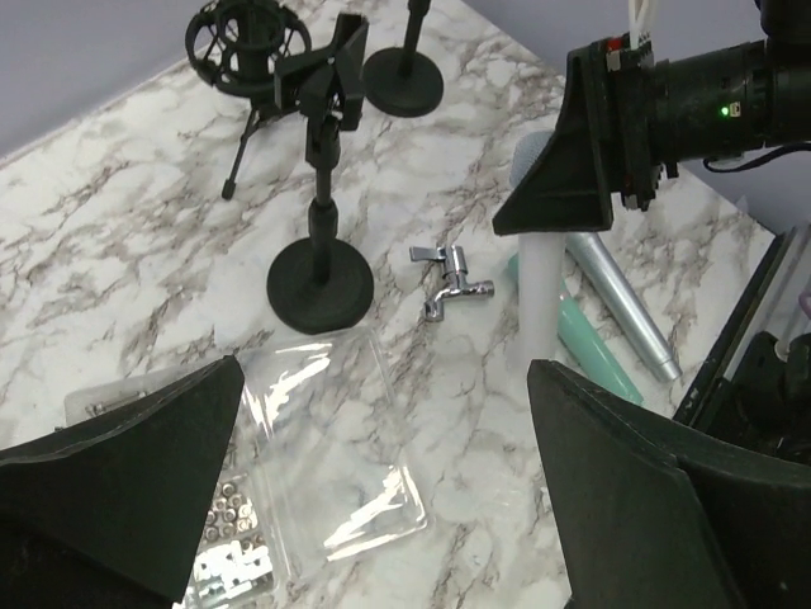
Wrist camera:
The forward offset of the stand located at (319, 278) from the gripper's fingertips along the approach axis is 26.1 cm.
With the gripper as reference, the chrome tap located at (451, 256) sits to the right.
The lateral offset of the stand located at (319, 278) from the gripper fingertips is 8.2 cm to the left.
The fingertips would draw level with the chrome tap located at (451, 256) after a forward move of 30.7 cm.
